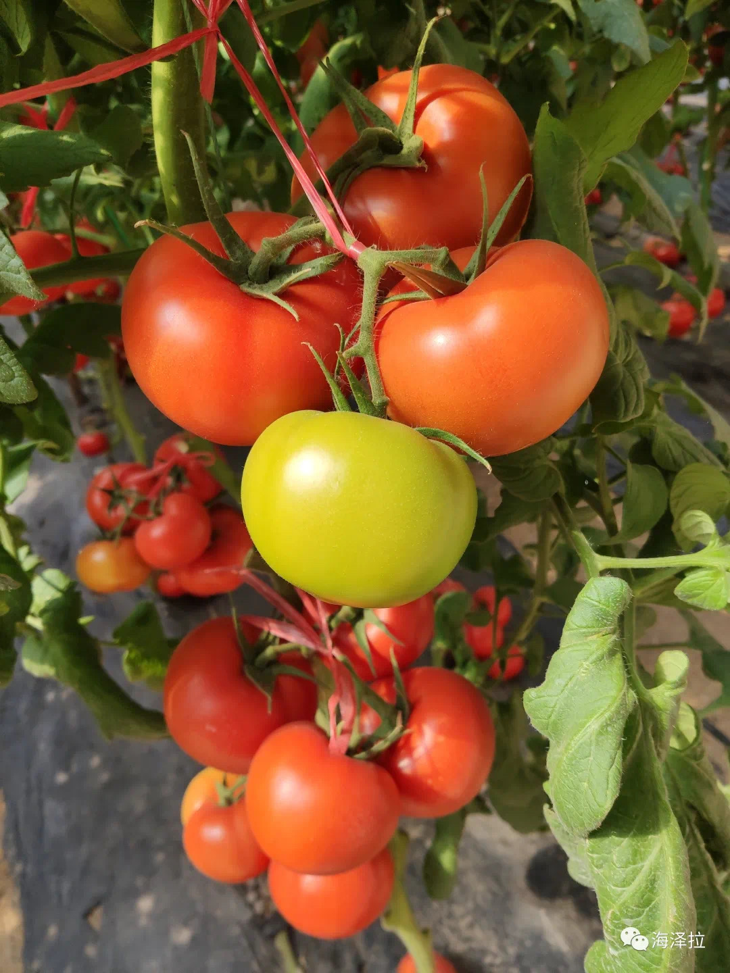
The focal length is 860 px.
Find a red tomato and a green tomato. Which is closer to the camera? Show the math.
Red tomato: at (231, 335), depth ≈ 29.9 cm
Green tomato: at (356, 506), depth ≈ 26.3 cm
Compare the depths: 26.3 < 29.9
Closer to the camera: green tomato
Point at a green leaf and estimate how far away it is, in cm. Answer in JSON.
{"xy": [585, 707], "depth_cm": 30.8}
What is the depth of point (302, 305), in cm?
30.7
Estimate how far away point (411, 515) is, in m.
0.26
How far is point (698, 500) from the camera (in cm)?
40.1
